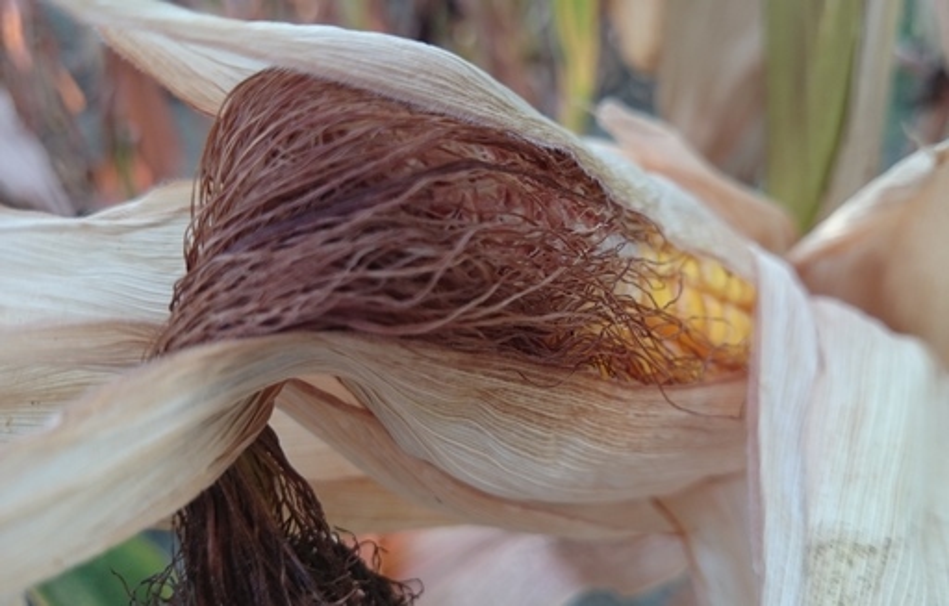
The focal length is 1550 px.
Q1. Work out which of the tangled silk fibers at x=416, y=238 and point x=705, y=360 is closer to the camera.
A1. the tangled silk fibers at x=416, y=238

Q2. Check which of point x=938, y=445 and point x=809, y=156 is farther from the camera.
A2. point x=809, y=156

Q3. please estimate depth for the pale husk leaf at x=542, y=423
A3. around 12.3 inches

Q4. What's the distance from my viewpoint to point x=831, y=447?
A4. around 12.9 inches

Q5. Distance from the pale husk leaf at x=542, y=423 to the tangled silk fibers at x=416, y=238?
A5. around 2.1 inches

Q6. What's the as-the-crow-flies distance from point x=809, y=156 to point x=705, y=360?
A6. around 4.9 inches

